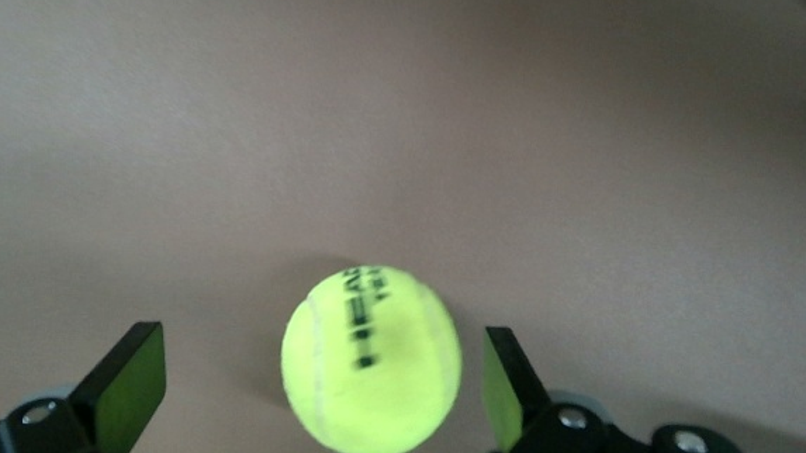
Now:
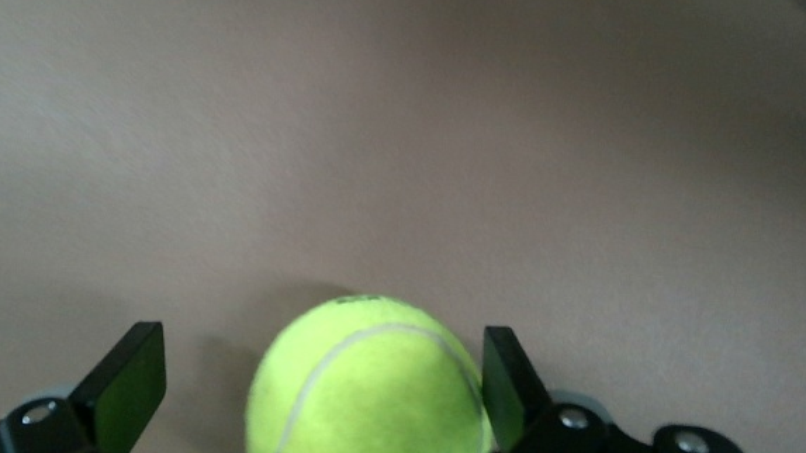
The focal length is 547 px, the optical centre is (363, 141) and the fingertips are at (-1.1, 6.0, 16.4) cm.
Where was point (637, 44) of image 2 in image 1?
[658, 42]
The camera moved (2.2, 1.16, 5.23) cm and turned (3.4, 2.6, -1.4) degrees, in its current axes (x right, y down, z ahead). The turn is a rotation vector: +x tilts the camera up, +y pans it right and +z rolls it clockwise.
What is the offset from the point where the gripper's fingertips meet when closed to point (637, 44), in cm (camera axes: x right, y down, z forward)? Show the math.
Match in image 1: (658, 42)
Lens distortion: small
With the camera's turn undone = (658, 42) rotated by (-3.4, -2.6, 1.4) degrees = (626, 84)
Parallax in y = 84 - 44 = 40 px
Pixels from centre = 84 - 141 = -57 px
Depth = (focal length * move down - pixels from centre * move ahead) / parallax = (547 * 1.16 - (-57) * 5.23) / 40 = (634.52 - (-298.11)) / 40 = 932.63 / 40 = 23.3 cm
Right of the camera = (x - centre x) * depth / focal length = (637 - 363) * 23.3 / 547 = 11.7 cm
Down from the camera = (y - centre y) * depth / focal length = (44 - 141) * 23.3 / 547 = -4.1 cm
Offset = (right, down, depth) - fingertips = (11.7, -4.1, 23.3) - (-1.1, 6.0, 16.4) = (12.8, -10.1, 6.9) cm
Between the fingers? no
